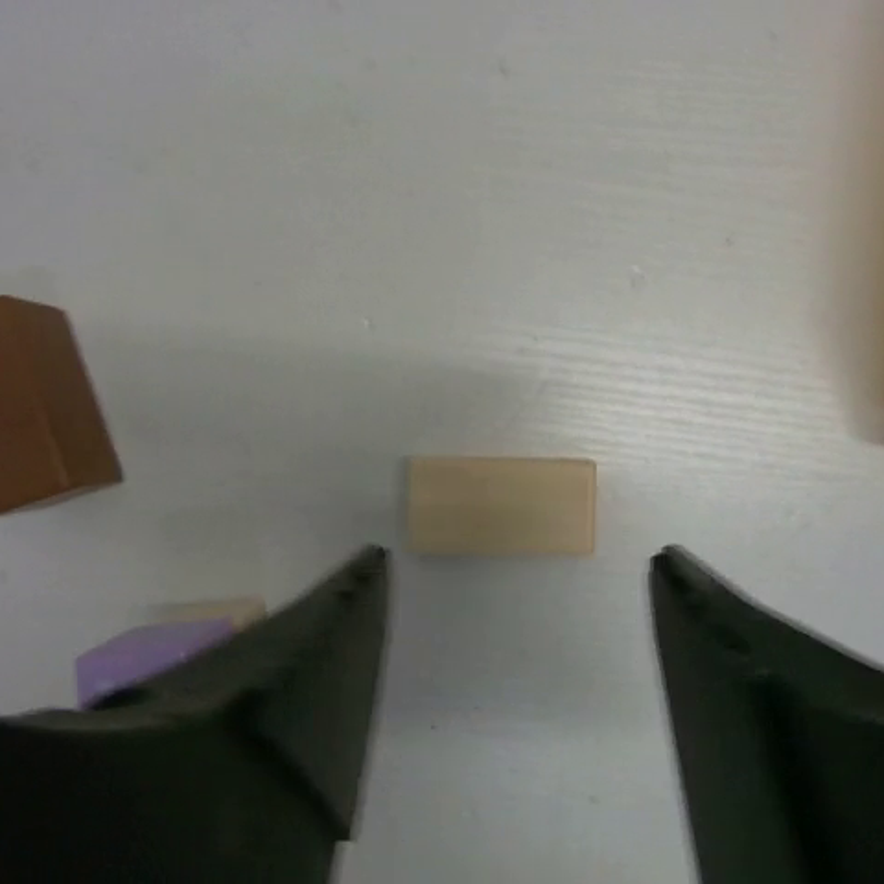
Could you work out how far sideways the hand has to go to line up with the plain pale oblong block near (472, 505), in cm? 1.5 centimetres to the left.
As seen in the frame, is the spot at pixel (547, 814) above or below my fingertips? Below.
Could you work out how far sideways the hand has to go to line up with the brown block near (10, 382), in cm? 14.5 centimetres to the left.
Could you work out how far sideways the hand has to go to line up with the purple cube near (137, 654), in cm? 9.7 centimetres to the left.
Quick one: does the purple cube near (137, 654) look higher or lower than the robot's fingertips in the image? Lower.
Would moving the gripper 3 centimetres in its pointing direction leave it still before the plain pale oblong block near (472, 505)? Yes.
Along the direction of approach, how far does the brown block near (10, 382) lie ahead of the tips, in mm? Approximately 69 millimetres.
